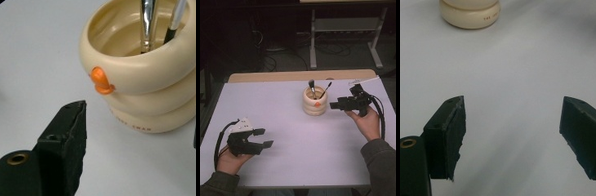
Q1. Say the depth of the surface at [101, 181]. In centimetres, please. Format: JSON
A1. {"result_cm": 20.6}

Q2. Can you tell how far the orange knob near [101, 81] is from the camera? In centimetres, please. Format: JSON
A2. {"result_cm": 15.6}

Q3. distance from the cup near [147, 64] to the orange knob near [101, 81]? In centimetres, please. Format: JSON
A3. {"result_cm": 3.4}

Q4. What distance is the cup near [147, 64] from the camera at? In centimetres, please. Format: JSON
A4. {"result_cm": 14.3}

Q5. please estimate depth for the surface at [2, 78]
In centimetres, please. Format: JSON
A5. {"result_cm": 36.0}

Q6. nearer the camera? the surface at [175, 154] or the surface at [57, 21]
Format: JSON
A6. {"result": "surface at [175, 154]"}

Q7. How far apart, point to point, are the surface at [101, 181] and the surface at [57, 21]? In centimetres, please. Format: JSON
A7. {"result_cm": 28.7}

